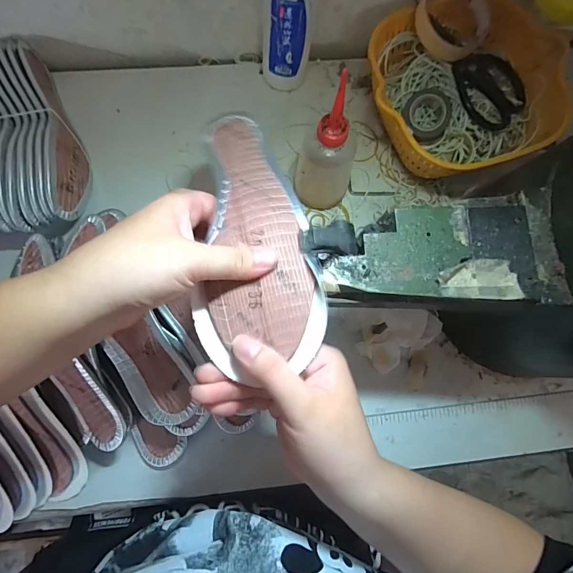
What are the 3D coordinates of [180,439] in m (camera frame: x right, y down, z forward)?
(-0.112, 0.163, 0.382)

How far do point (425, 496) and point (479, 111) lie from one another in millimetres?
407

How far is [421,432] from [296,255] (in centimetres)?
29.2

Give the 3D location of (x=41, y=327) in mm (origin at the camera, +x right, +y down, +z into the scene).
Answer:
(-122, 21, 181)

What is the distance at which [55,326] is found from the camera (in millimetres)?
183

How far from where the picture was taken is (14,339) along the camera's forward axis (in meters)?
0.178

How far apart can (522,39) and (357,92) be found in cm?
19.1

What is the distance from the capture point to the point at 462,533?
25.5 centimetres

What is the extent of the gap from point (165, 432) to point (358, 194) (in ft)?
1.175

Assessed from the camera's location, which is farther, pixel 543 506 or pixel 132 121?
pixel 543 506

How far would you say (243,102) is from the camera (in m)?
0.484

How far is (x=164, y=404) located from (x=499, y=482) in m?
1.195

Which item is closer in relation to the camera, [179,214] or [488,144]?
[179,214]

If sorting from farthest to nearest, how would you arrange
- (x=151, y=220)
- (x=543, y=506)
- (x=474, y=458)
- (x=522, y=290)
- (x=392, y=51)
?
1. (x=543, y=506)
2. (x=392, y=51)
3. (x=474, y=458)
4. (x=522, y=290)
5. (x=151, y=220)

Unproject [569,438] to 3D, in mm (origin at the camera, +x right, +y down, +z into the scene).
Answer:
(330, 178, 426)

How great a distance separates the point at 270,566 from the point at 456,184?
445 mm

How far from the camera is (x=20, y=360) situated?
18.2cm

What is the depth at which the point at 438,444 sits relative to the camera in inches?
16.28

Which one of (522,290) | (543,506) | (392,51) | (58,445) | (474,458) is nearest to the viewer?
(522,290)

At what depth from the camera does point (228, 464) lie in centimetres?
40.3

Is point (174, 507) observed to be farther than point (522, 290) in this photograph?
Yes

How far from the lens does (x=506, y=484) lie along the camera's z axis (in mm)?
1112

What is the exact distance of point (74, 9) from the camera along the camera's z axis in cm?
40.0
